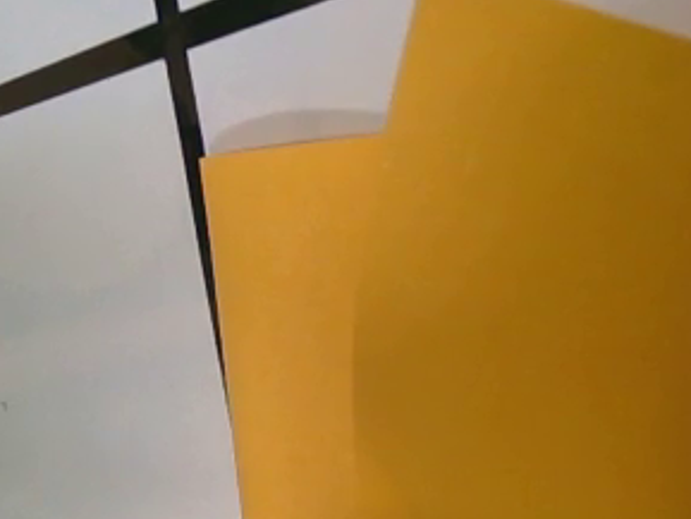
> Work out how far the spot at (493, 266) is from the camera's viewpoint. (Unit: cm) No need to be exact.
The depth is 8 centimeters.
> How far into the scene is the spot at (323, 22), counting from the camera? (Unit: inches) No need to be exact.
Roughly 4 inches.
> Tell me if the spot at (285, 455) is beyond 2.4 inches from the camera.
Yes.
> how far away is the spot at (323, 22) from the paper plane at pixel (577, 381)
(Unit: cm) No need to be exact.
Looks like 4 centimeters.
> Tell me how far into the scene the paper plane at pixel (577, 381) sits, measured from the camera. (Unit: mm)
The camera is 75 millimeters from the paper plane at pixel (577, 381).
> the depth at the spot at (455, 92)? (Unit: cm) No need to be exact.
About 8 centimeters.
